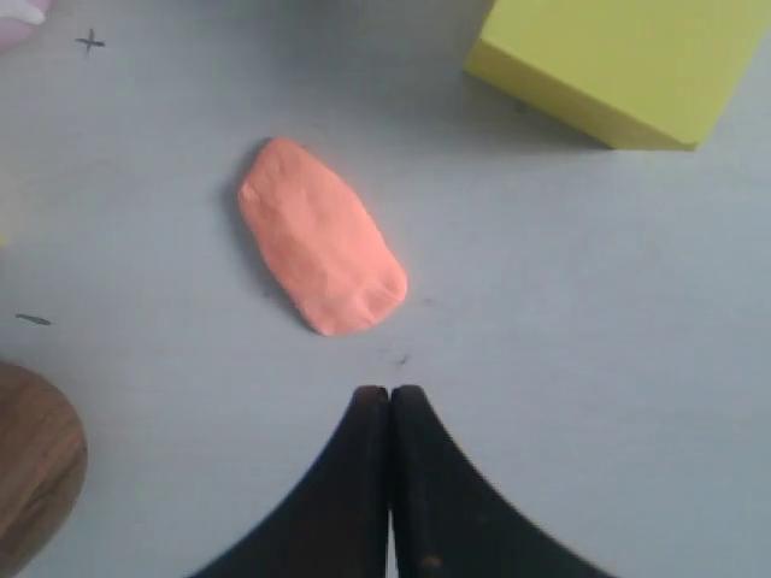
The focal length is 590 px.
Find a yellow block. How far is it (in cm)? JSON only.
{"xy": [641, 72], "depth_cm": 14.9}
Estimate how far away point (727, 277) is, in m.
0.216
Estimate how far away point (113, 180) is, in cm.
21.9
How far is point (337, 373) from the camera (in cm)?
22.9
